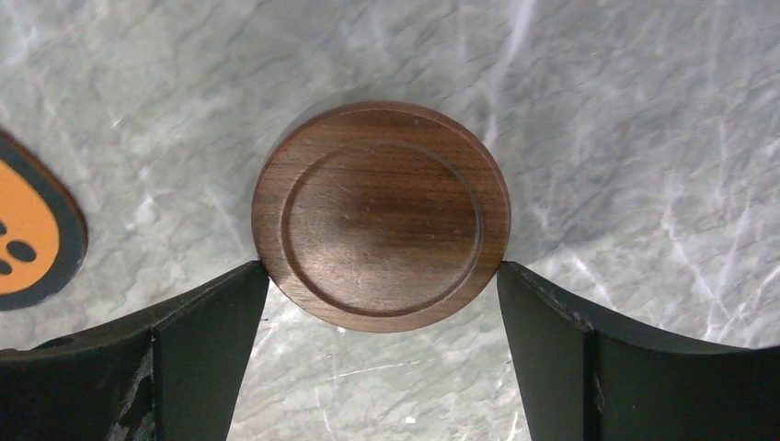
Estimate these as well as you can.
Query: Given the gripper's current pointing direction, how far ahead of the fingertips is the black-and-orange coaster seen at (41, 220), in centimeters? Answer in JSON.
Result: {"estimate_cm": 0.7}
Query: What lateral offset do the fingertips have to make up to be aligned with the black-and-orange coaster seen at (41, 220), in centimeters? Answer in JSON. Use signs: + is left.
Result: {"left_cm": 12.0}
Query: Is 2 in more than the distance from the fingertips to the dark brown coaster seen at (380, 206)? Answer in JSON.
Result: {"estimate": true}
